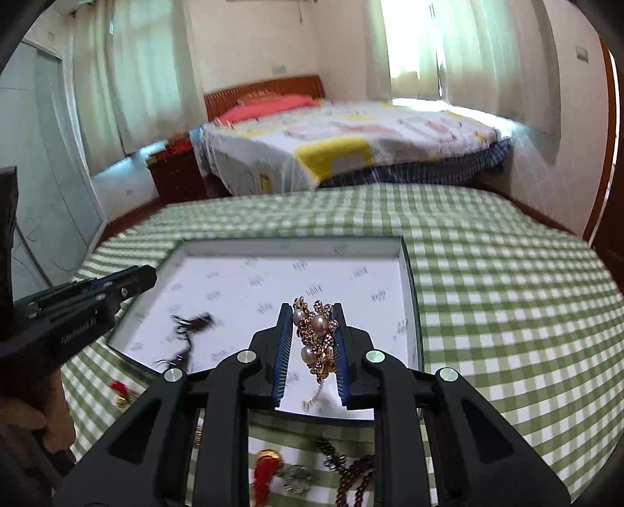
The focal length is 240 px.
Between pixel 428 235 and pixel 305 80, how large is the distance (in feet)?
9.246

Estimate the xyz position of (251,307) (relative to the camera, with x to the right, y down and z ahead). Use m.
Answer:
(-0.069, 0.064, 0.266)

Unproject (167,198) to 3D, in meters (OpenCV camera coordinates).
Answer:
(-1.353, -0.498, 1.920)

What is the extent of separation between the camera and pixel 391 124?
81.7 centimetres

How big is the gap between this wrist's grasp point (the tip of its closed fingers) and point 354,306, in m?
0.129

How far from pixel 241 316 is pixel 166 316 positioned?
11.2 centimetres

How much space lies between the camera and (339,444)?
5.51 inches

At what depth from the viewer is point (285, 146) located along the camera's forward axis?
605mm

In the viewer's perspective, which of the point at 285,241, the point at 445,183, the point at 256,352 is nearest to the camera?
the point at 256,352

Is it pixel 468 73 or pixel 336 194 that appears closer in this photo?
pixel 336 194

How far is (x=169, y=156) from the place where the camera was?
1745 mm

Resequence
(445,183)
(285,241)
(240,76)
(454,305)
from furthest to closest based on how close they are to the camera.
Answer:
1. (240,76)
2. (445,183)
3. (285,241)
4. (454,305)

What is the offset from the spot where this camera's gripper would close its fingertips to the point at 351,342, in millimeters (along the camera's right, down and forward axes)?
(14, -2, -44)

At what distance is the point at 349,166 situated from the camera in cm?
60.4

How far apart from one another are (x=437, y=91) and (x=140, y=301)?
1964mm

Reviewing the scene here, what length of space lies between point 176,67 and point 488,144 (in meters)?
2.646

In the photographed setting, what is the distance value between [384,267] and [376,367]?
230 millimetres

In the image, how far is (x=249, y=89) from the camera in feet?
6.784

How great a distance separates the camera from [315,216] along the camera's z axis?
0.392 metres

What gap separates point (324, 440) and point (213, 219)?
43.8 cm

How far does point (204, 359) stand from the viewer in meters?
0.214

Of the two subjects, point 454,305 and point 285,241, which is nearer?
point 454,305

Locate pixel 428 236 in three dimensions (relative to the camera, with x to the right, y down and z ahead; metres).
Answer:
(0.168, -0.022, 0.318)

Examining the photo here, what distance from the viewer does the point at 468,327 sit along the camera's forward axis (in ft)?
0.659

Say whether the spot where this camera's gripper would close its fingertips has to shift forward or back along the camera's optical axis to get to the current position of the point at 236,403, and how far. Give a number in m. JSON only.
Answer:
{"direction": "back", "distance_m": 0.077}

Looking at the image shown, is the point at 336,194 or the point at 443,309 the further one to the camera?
the point at 336,194

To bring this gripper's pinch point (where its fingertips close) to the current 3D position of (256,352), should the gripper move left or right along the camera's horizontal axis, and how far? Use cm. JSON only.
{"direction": "left", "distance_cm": 2.1}
